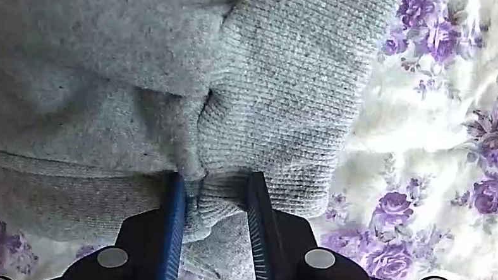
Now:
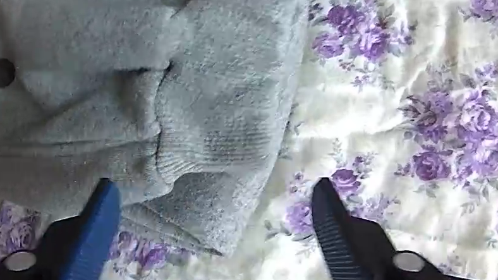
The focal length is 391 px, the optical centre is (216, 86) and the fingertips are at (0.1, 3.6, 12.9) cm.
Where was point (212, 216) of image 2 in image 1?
[240, 248]
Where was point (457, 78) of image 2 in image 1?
out of view
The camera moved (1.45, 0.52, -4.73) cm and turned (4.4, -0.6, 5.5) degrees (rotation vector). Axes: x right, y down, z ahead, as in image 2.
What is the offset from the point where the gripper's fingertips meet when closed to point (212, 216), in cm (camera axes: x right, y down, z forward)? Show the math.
Same point in image 1: (240, 248)
Lens distortion: noticeable, but triangulation still works here
Without the rotation = (240, 248) rotated by (-4.4, 0.6, -5.5) degrees = (263, 281)
Shift in y = 281 - 216 = 65 px
Pixels from centre = 281 - 86 = 195 px
Depth = (focal length * move down - pixels from centre * move ahead) / shift = (391 * 0.52 - 195 * (-4.73)) / 65 = (203.32 - (-922.35)) / 65 = 1125.67 / 65 = 17.3 cm
Right of the camera: about -0.2 cm
Down from the camera: about 5.9 cm
From the fingertips = (right, down, depth) - fingertips = (-0.2, 5.9, 17.3) - (0.1, 3.6, 12.9) = (-0.3, 2.3, 4.4) cm
Between the fingers? no
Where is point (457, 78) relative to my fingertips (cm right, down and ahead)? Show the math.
Same point in image 1: out of view, so can't triangulate
Estimated depth: about 18.2 cm
Right of the camera: about 13.0 cm
Down from the camera: about -0.5 cm
From the fingertips = (right, down, depth) - fingertips = (13.0, -0.5, 18.2) - (0.1, 3.6, 12.9) = (12.9, -4.1, 5.3) cm
Between the fingers? no
